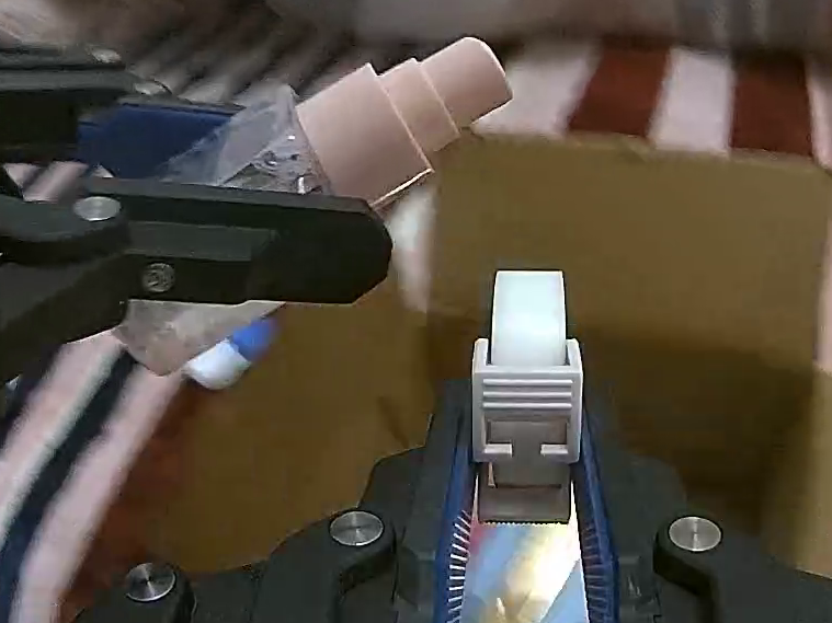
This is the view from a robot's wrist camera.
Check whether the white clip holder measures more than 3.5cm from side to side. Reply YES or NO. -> NO.
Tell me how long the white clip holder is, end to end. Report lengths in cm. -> close to 4.4cm
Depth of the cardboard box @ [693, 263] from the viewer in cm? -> Estimated at 22.9cm.
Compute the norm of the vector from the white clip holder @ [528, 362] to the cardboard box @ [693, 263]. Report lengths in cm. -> Approximately 13.9cm.
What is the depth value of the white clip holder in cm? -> The depth is 10.4cm.
